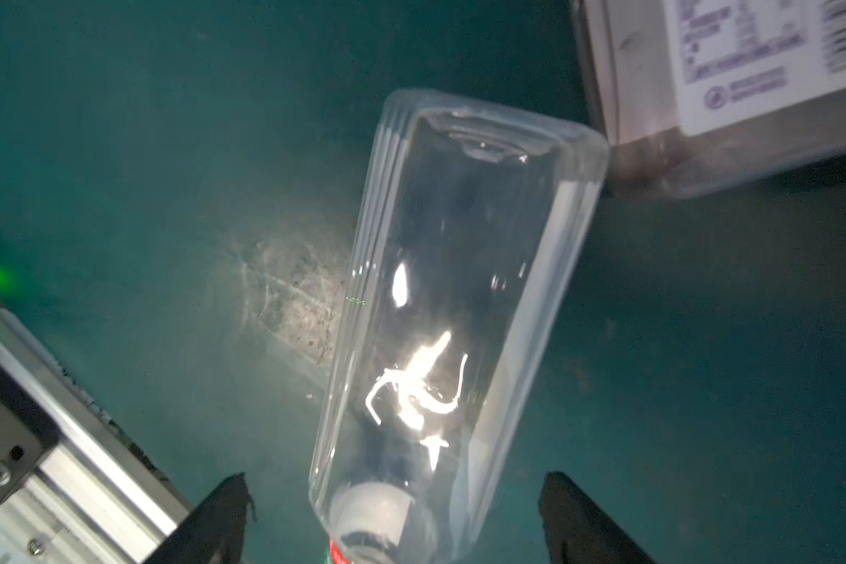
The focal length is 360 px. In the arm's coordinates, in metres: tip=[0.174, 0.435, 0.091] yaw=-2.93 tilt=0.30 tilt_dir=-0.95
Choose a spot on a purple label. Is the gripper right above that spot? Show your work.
Purple label: at (736, 73)
Spot straight below the gripper: (403, 372)
Offset right in the picture: about 0.091 m
Offset up in the picture: about 0.100 m
Picture right, in the arm's axes = (cos(yaw), sin(yaw)) = (cos(-2.93), sin(-2.93)) = (-0.978, -0.210)
Picture up, in the arm's axes = (-sin(yaw), cos(yaw)) = (0.210, -0.978)
Move = offset right * picture right + offset up * picture up = 0.091 * (-0.978, -0.210) + 0.100 * (0.210, -0.978) = (-0.068, -0.117) m
Target = tip + move = (0.174, 0.435) + (-0.068, -0.117) = (0.106, 0.318) m
Length of the move = sqrt((-0.068)^2 + (-0.117)^2) = 0.135 m
Lined up (within 0.02 m)? 0.135 >= 0.02, so no
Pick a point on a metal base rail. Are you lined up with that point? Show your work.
Metal base rail: at (100, 516)
Spot straight below the gripper: (403, 372)
Offset right in the picture: about -0.168 m
Offset up in the picture: about -0.089 m
Picture right, in the arm's axes = (cos(yaw), sin(yaw)) = (cos(-2.93), sin(-2.93)) = (-0.978, -0.210)
Picture up, in the arm's axes = (-sin(yaw), cos(yaw)) = (0.210, -0.978)
Move = offset right * picture right + offset up * picture up = -0.168 * (-0.978, -0.210) + (-0.089) * (0.210, -0.978) = (0.146, 0.122) m
Target = tip + move = (0.174, 0.435) + (0.146, 0.122) = (0.320, 0.557) m
Length of the move = sqrt(0.146^2 + 0.122^2) = 0.190 m
Lined up (within 0.02 m)? 0.190 >= 0.02, so no
